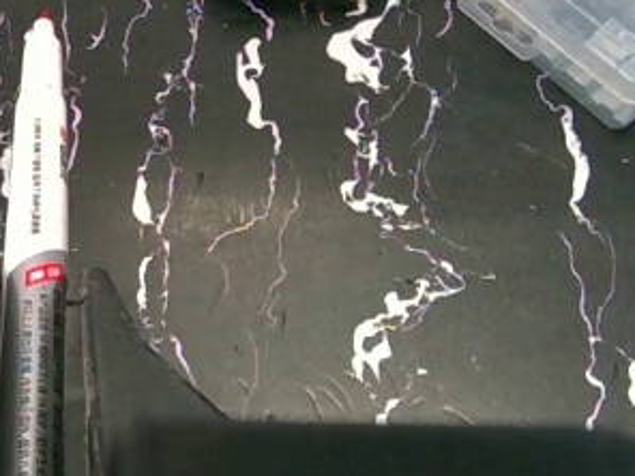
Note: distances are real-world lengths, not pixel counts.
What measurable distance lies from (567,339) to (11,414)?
343 millimetres

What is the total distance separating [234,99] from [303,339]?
0.416 ft

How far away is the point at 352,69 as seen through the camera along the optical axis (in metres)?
0.47

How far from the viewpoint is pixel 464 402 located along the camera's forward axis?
1.365 ft

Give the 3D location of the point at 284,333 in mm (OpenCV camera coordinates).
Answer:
(-16, 42, 425)

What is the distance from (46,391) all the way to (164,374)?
2.8cm

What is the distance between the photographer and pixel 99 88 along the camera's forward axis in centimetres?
47.1

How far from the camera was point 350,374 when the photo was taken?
1.376ft

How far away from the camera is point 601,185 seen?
1.488ft

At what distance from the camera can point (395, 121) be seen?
46.4cm

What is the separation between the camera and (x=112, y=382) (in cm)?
9.4

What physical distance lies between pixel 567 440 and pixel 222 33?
0.46 m

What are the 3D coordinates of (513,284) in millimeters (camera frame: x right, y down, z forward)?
(81, 19, 435)

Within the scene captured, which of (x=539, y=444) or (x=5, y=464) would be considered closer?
(x=539, y=444)

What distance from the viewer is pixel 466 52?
1.572 ft

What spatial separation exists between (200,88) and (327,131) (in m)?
0.07

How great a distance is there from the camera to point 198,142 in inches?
18.10

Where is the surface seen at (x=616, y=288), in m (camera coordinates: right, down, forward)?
(0.121, 0.020, 0.436)

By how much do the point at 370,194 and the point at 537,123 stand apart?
0.08 meters
